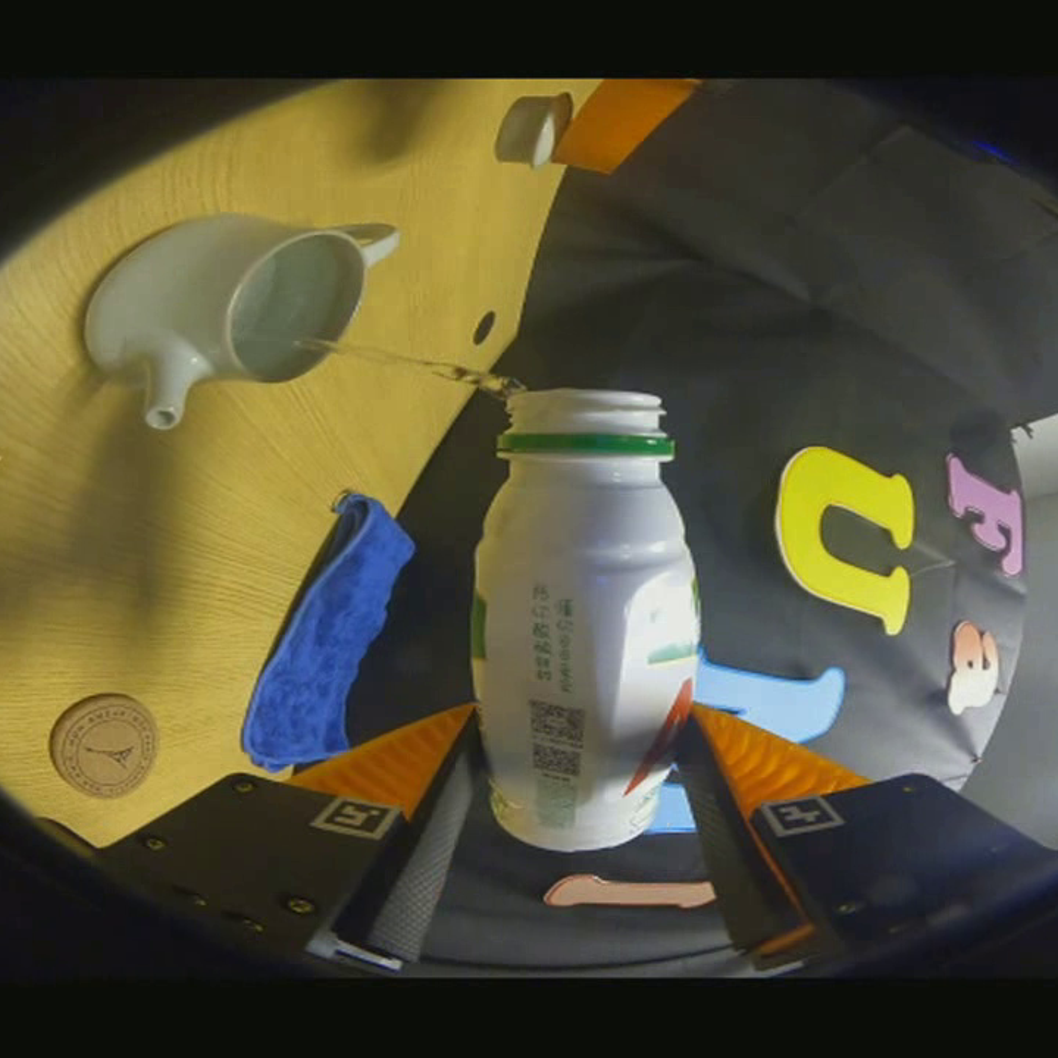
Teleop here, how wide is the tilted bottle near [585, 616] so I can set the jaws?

I'd say 2.1 inches.

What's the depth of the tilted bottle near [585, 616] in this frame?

3.8 inches from the camera.

